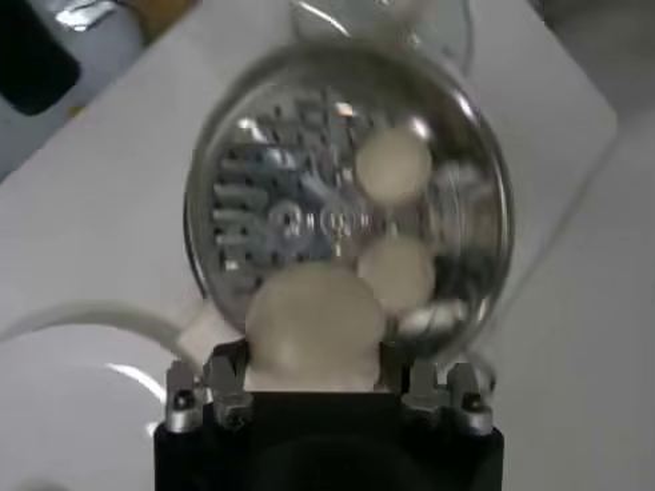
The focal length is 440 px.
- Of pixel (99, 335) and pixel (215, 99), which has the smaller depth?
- Pixel (99, 335).
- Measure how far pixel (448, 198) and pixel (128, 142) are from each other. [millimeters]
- 371 mm.
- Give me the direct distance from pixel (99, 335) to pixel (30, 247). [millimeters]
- 126 mm.
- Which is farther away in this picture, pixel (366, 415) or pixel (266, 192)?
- Pixel (266, 192).
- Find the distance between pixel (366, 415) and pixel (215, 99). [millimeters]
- 488 mm.
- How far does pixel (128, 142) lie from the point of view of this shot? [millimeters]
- 505 mm.
